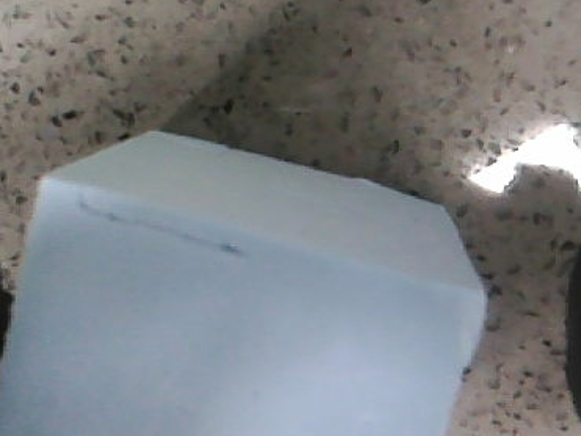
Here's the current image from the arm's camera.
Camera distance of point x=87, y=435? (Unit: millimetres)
That's 107 mm.

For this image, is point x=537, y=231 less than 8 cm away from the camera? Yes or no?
no

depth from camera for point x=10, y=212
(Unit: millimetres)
I'd estimate 167 mm.

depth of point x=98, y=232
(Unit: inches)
4.0 in from the camera.

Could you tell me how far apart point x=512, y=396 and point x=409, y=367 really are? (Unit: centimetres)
Straight line: 7.0 cm.

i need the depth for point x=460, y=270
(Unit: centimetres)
Looks like 10.8 cm.

